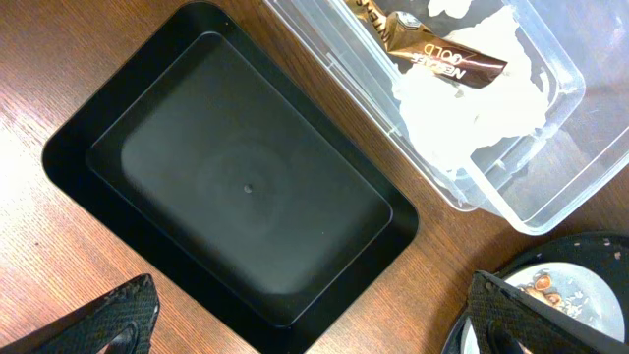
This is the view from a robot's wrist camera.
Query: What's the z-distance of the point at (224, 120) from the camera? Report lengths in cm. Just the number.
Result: 29.1
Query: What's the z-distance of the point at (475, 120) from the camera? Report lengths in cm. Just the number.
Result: 30.5
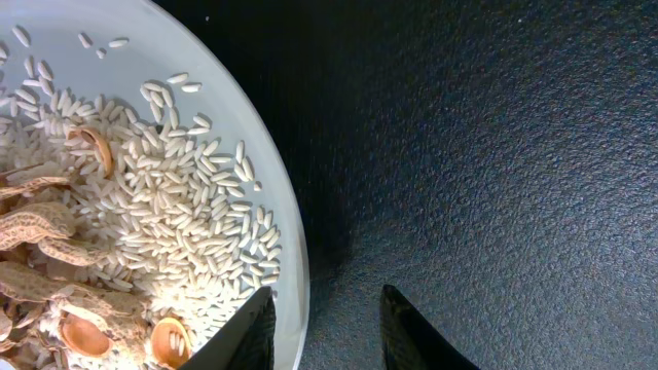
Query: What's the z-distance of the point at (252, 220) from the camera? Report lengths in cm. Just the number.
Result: 10.8
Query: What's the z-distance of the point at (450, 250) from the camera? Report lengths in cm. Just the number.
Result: 10.9
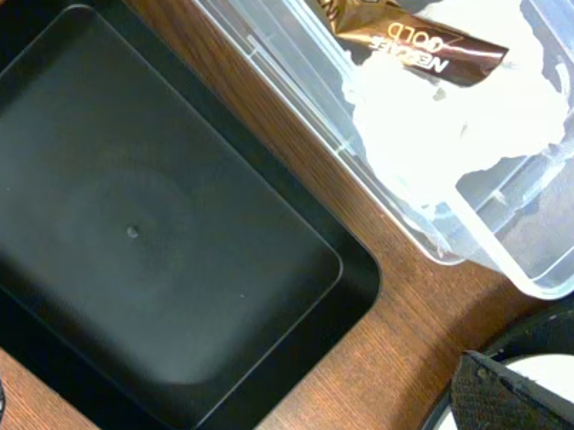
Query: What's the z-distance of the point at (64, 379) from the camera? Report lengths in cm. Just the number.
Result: 26.9
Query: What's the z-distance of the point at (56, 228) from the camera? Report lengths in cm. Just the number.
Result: 27.8
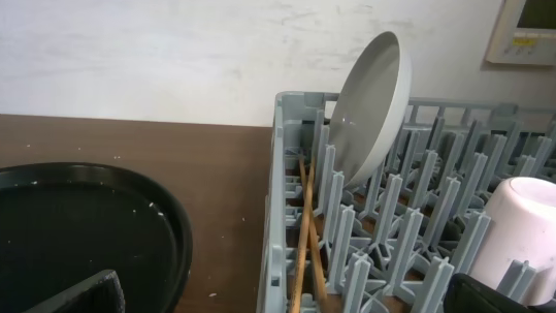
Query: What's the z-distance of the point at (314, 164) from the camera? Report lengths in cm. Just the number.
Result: 42.7
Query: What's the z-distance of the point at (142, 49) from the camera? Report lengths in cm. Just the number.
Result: 56.3
